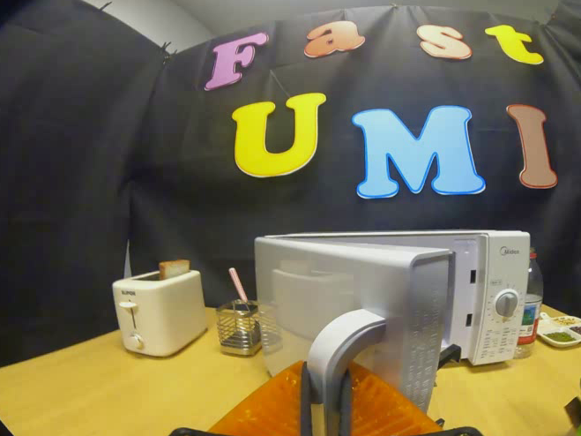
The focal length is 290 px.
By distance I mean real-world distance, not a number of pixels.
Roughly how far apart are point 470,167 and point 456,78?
35.6cm

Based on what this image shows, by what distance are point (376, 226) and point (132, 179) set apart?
35.98 inches

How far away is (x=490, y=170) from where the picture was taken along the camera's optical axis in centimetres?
63.2

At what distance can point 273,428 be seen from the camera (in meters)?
0.07

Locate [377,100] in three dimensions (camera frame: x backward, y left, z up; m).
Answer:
(-0.761, -0.242, 0.405)

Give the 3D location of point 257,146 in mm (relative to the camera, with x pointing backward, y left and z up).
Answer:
(-859, 103, 253)

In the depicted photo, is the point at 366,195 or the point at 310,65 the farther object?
the point at 310,65

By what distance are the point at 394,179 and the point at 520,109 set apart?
512 millimetres

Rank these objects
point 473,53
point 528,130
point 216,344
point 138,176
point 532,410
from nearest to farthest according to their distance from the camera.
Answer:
point 532,410 → point 216,344 → point 528,130 → point 473,53 → point 138,176

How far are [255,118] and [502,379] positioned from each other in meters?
0.98

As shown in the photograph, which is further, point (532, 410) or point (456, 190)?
point (456, 190)

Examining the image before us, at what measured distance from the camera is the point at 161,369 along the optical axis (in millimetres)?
398

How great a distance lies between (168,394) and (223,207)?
0.65 metres

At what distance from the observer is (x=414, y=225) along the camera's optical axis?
26.98 inches

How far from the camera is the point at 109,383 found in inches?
12.41

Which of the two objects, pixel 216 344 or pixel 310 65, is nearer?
pixel 216 344

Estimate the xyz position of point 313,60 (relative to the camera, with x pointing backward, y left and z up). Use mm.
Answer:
(-865, -58, 632)

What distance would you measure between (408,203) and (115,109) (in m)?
1.12

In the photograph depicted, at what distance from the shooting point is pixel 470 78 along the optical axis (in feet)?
2.22

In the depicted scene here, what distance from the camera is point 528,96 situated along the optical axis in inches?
23.76

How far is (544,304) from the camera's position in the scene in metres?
0.55

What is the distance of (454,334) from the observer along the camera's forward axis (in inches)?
14.24

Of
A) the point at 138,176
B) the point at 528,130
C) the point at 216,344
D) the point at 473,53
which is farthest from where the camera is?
the point at 138,176
